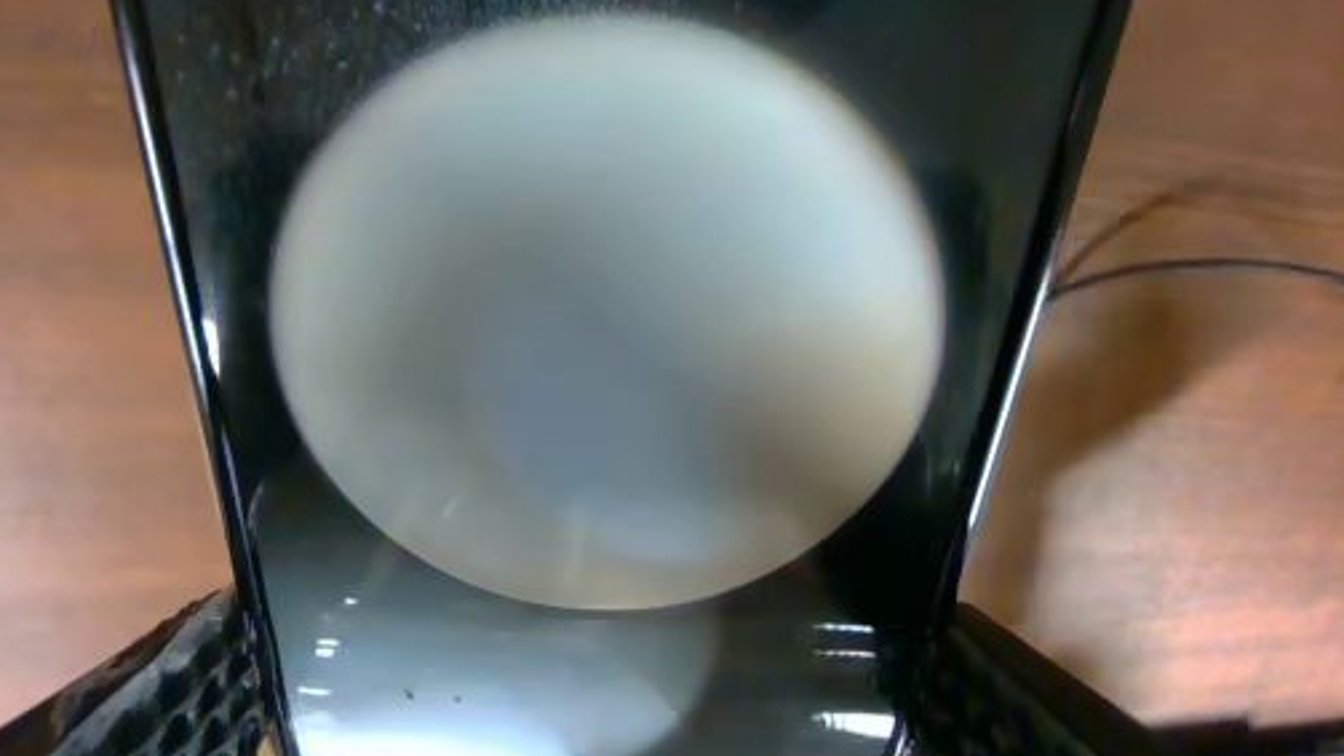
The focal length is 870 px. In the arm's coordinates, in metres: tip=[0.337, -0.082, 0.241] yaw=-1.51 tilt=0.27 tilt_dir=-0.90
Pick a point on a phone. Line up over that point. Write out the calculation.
Phone: pixel (607, 313)
Going straight down, the gripper lands at: (599, 644)
Error right in the picture ≈ -0.002 m
Error up in the picture ≈ 0.041 m
Picture right, in the arm's axes = (cos(yaw), sin(yaw)) = (cos(-1.51), sin(-1.51)) = (0.061, -0.998)
Picture up, in the arm's axes = (-sin(yaw), cos(yaw)) = (0.998, 0.061)
Move = error right × picture right + error up × picture up = -0.002 × (0.061, -0.998) + 0.041 × (0.998, 0.061) = (0.041, 0.004) m
Goal = tip + move = (0.337, -0.082) + (0.041, 0.004) = (0.378, -0.078) m
Distance to move = √(0.041² + 0.004²) = 0.041 m
Already lined up (within 0.02 m)? 0.041 ≥ 0.02, so no
